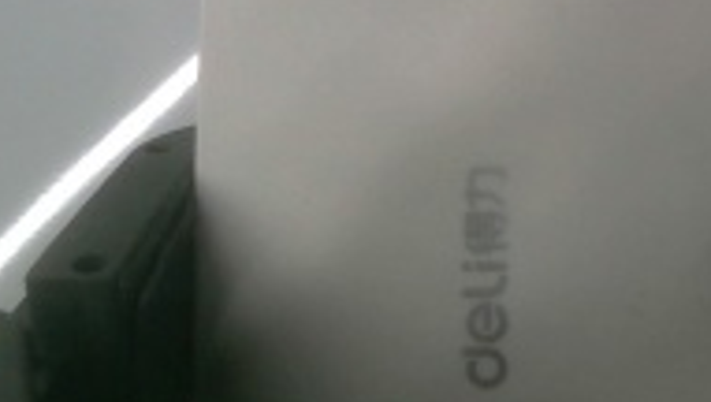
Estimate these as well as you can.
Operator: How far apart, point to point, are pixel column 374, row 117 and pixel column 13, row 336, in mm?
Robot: Best guess: 40 mm.
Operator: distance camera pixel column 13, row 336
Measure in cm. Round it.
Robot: Somewhere near 7 cm.
